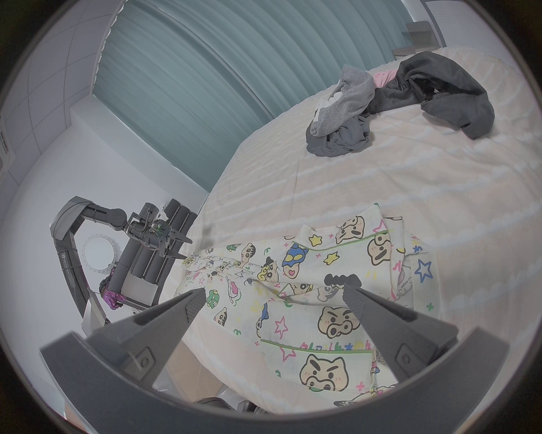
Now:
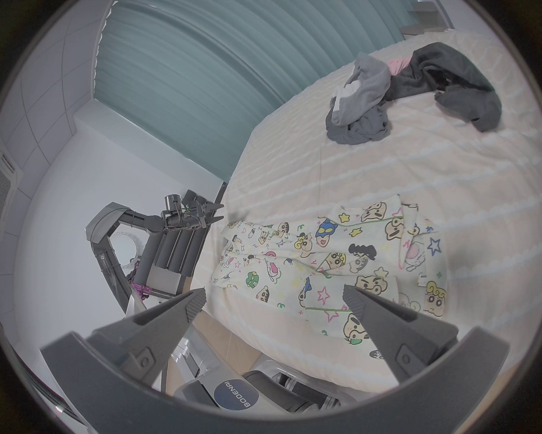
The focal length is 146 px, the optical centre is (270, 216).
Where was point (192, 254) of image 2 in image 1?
[170, 266]
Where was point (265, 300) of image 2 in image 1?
[222, 324]
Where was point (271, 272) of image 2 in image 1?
[231, 292]
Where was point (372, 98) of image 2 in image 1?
[354, 108]
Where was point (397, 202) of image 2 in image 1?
[377, 214]
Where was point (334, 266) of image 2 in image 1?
[299, 292]
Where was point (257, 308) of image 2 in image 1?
[215, 331]
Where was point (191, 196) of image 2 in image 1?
[174, 205]
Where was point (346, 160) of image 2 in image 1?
[323, 173]
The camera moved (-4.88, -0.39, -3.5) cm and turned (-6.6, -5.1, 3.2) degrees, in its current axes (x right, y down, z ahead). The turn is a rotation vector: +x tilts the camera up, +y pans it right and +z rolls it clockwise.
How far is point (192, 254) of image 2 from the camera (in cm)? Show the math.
Match in image 1: (170, 266)
Lens distortion: too large to triangulate
Estimated depth ≈ 191.8 cm
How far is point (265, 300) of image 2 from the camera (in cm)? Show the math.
Match in image 1: (222, 324)
Lens distortion: too large to triangulate
Estimated depth ≈ 30.3 cm
